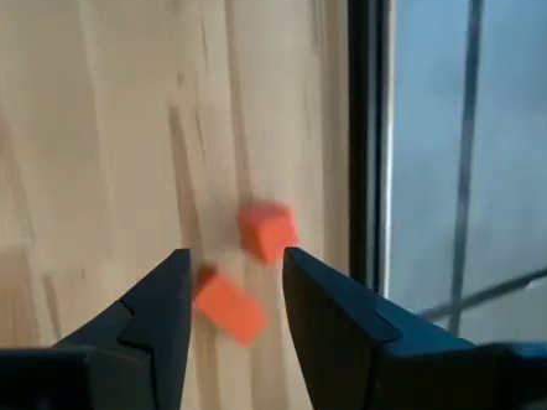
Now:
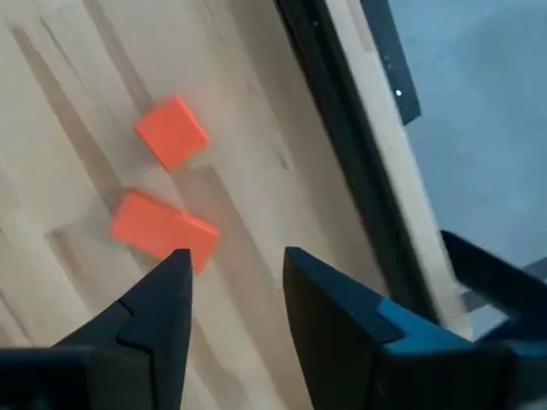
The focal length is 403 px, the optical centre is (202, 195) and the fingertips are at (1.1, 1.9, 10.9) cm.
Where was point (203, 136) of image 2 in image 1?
[287, 240]
